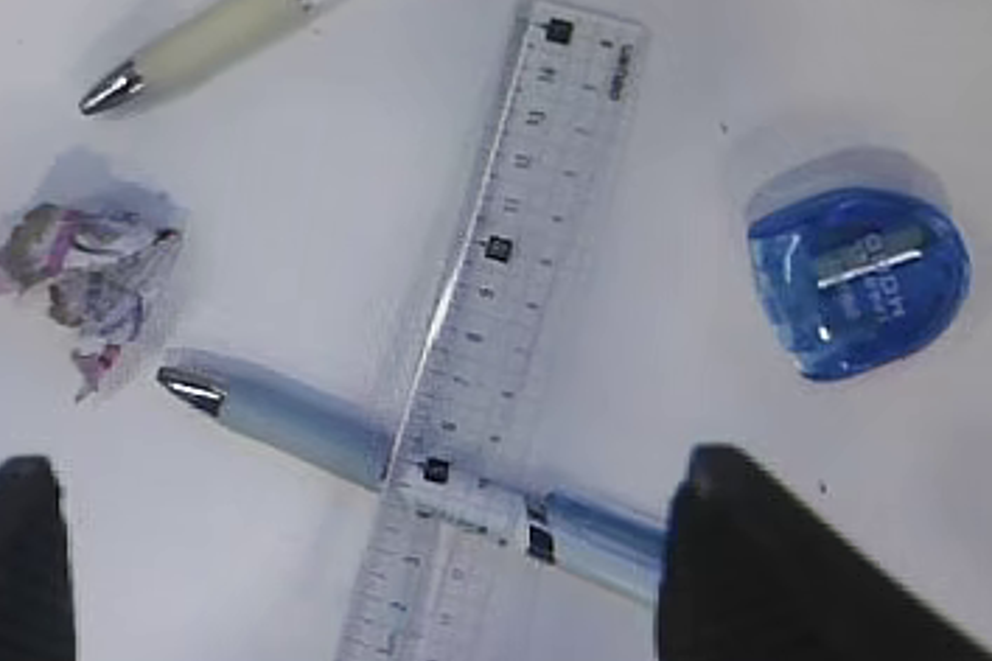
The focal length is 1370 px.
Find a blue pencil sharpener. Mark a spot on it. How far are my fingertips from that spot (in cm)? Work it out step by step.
Where the fingertips would meet: at (356, 490), depth ≈ 12.1 cm
Blue pencil sharpener: at (856, 270), depth ≈ 28.5 cm
Ahead = object depth - fingertip depth = 28.5 - 12.1 = 16.4 cm
Right of the fingertips ≈ 10.2 cm
Down from the fingertips ≈ -1.1 cm
Straight-line distance = √(ahead² + right² + down²) = √(16.4² + 10.2² + (-1.1)²) = 19.3 cm
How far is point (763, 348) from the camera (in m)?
0.305
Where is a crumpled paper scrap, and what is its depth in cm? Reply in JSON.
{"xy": [77, 264], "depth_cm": 28.8}
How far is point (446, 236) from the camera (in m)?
0.306
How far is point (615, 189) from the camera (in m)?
0.305
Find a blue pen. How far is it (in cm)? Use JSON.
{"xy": [284, 413], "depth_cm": 30.2}
